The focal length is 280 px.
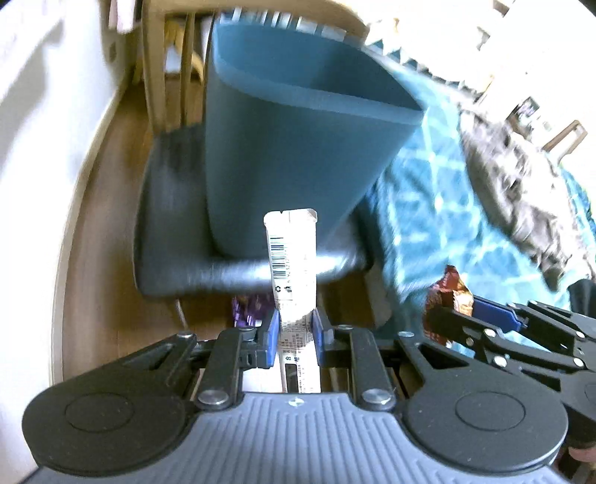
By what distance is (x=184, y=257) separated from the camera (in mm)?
399

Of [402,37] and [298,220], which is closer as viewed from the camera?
[298,220]

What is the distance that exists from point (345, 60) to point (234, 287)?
376mm

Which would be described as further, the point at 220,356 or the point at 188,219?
the point at 188,219

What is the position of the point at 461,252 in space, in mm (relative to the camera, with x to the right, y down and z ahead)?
(298, 9, 437)

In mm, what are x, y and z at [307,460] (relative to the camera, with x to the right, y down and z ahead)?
(2, 37, 38)

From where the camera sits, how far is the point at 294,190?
28.2 cm

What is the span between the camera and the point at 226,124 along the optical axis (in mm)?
205

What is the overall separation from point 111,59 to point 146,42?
90.3 cm

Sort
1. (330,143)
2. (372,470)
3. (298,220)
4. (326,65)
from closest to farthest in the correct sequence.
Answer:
(372,470)
(298,220)
(330,143)
(326,65)

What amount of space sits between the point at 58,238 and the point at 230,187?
0.82 metres

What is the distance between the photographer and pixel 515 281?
0.38m

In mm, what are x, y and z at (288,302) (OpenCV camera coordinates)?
(-4, 29, 143)

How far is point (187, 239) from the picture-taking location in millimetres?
412

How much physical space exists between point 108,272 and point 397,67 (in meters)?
1.86

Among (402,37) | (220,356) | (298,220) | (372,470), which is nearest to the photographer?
(372,470)

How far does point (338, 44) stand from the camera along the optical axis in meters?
0.32

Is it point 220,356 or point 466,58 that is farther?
point 466,58

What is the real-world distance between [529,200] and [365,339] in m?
0.81

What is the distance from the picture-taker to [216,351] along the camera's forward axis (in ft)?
0.27

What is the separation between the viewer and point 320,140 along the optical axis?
0.22 metres

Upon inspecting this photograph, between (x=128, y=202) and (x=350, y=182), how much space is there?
0.88m

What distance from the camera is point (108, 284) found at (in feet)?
2.39
